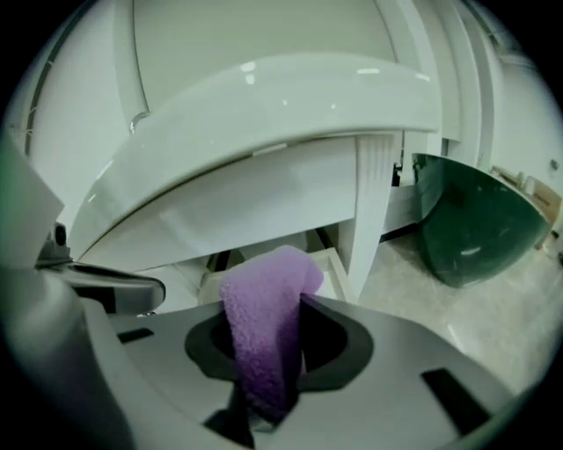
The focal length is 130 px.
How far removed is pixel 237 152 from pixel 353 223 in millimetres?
148

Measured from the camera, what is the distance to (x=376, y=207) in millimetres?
138

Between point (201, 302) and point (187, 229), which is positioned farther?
point (201, 302)

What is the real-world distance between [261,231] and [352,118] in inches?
4.96

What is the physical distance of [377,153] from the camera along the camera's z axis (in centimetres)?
10.2

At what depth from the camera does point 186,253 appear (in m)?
0.150

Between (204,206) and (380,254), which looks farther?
(380,254)

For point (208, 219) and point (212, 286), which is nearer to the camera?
point (208, 219)

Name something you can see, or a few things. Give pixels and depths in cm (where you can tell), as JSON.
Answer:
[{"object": "white drawer", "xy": [332, 263], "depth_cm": 19.8}, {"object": "purple cloth", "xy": [263, 338]}, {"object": "sink basin", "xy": [289, 96]}, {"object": "dark green tub", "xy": [475, 220]}]

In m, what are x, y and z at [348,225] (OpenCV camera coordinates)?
(0.087, -0.002, 0.166)

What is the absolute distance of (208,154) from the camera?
0.209 ft

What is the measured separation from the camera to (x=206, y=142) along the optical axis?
0.197 feet

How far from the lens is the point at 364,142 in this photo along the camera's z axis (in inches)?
3.81

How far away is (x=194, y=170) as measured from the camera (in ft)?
0.223

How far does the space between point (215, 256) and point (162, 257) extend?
0.162 metres

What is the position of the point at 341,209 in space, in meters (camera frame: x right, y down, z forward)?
(0.064, -0.019, 0.138)

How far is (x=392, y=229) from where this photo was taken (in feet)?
2.532

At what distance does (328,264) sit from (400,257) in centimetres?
84.3
